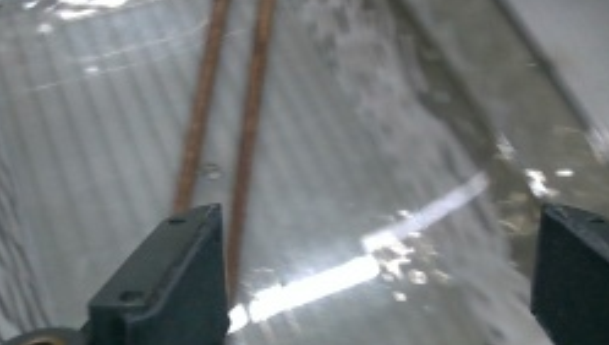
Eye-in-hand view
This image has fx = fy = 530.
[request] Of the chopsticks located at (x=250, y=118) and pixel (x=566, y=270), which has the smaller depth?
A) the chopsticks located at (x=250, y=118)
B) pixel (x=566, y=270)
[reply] B) pixel (x=566, y=270)
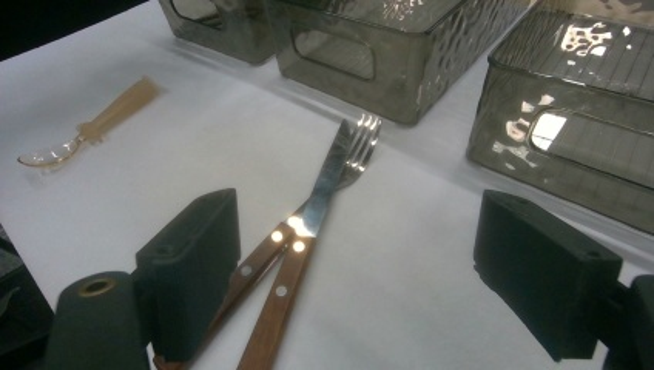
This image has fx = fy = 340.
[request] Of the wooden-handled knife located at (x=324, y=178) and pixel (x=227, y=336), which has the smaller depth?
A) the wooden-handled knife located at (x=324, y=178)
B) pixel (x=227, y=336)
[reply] B) pixel (x=227, y=336)
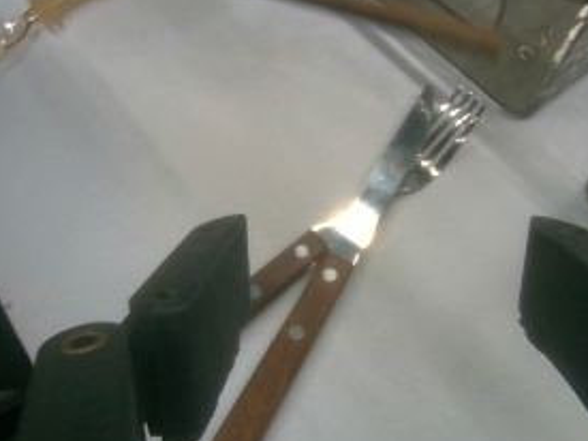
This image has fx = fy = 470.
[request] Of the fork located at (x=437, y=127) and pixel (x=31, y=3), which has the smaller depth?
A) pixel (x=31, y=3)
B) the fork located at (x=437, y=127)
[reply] B) the fork located at (x=437, y=127)
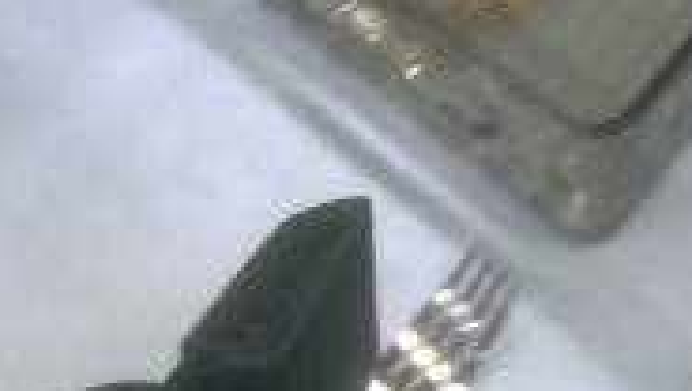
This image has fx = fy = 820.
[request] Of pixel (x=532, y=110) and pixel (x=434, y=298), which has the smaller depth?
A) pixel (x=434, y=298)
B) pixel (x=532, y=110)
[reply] B) pixel (x=532, y=110)
